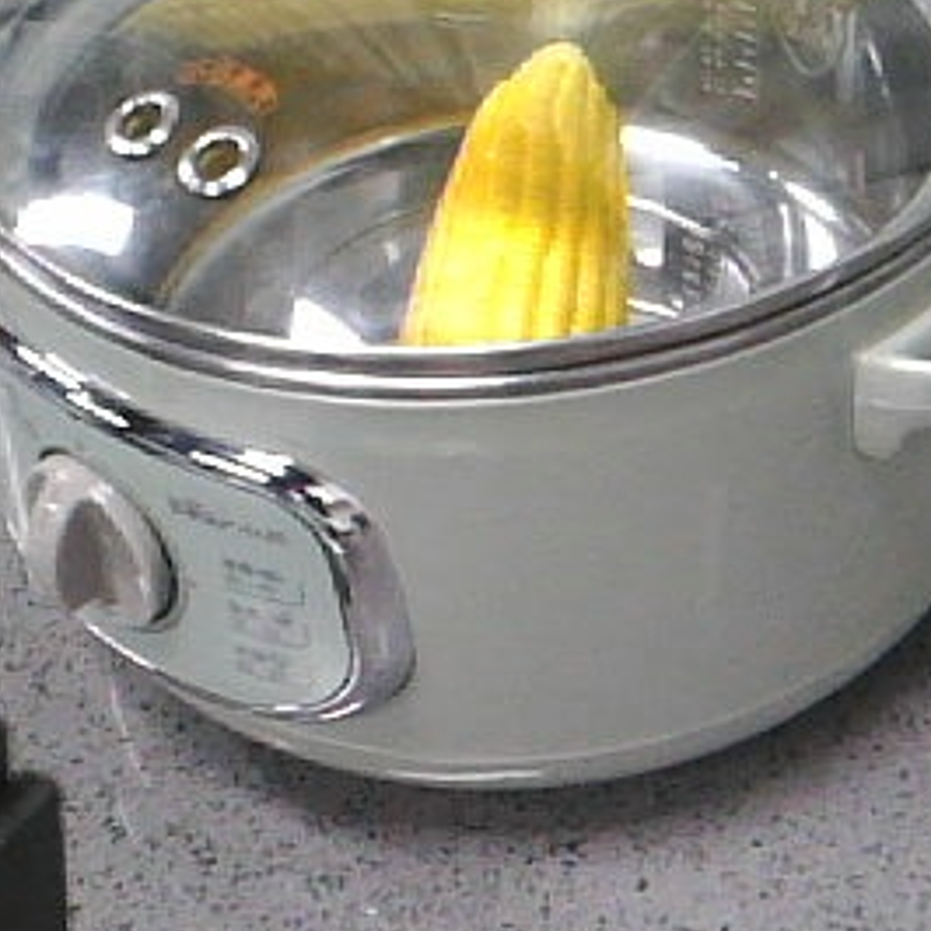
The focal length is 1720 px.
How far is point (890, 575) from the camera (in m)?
0.36
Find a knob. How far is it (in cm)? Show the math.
Pixel: (92, 551)
Edge pixels: (25, 487), (157, 619)
Apparent size = sqrt((157 - 25)^2 + (619 - 487)^2) = 187 px
Actual size ≈ 3.7 cm
Depth = focal length * actual size / apparent size = 1720 * 3.7 / 187 = 34.0 cm
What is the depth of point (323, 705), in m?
0.34
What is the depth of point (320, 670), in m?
0.33
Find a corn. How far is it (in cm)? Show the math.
Pixel: (526, 253)
Edge pixels: (442, 194), (624, 194)
Apparent size = 624 - 442 = 182 px
Actual size ≈ 4.4 cm
Depth = focal length * actual size / apparent size = 1720 * 4.4 / 182 = 41.6 cm
